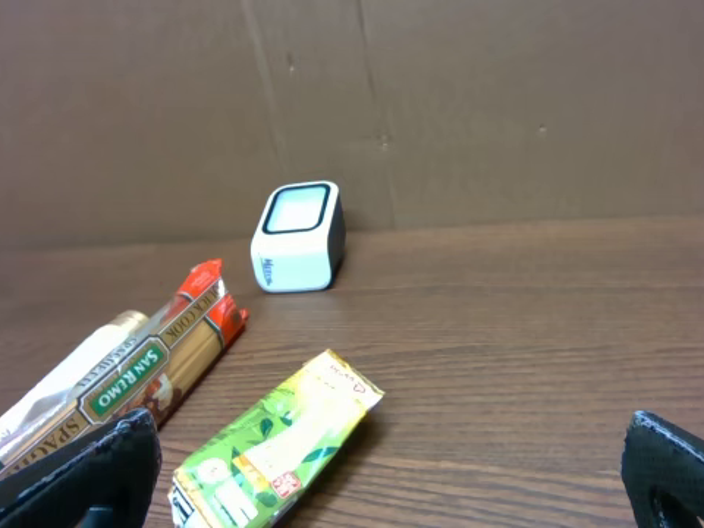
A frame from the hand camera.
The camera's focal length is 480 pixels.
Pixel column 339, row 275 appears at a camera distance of 0.561 m.
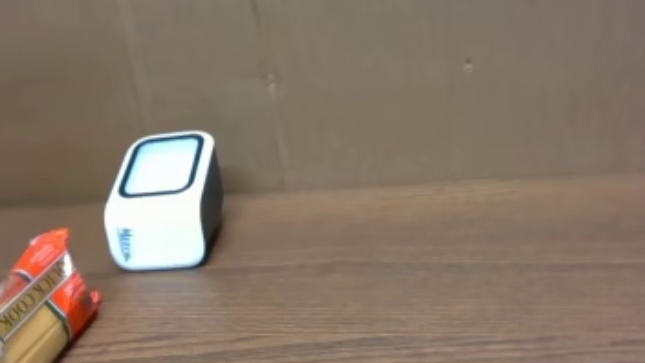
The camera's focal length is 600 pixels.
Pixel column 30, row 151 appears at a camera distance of 0.702 m.
